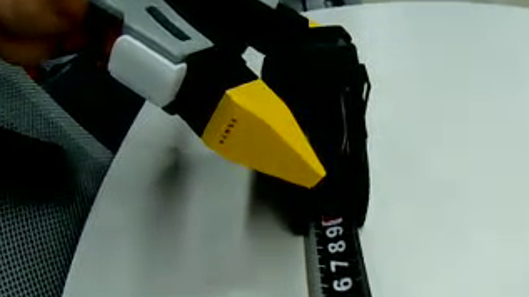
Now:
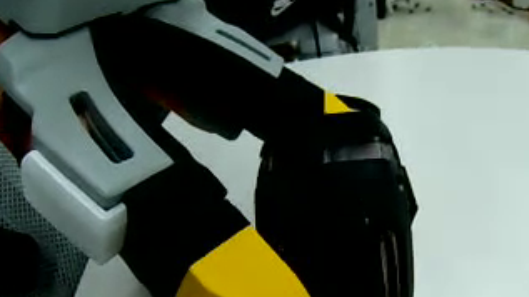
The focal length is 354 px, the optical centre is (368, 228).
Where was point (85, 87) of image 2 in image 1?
[154, 4]
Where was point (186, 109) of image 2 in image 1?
[207, 32]
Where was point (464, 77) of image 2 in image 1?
[433, 24]
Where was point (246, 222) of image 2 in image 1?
[258, 78]
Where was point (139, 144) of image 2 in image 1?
[192, 34]
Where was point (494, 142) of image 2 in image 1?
[452, 70]
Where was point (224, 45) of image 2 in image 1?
out of view
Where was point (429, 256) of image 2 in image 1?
[390, 142]
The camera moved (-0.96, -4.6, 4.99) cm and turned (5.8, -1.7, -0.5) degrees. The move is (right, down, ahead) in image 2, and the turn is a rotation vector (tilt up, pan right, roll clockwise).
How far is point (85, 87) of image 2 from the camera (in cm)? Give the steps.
In image 1: (154, 4)
Lens distortion: too large to triangulate
Estimated depth: about 6.4 cm
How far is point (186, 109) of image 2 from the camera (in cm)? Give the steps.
In image 1: (207, 32)
Lens distortion: too large to triangulate
Estimated depth: about 12.8 cm
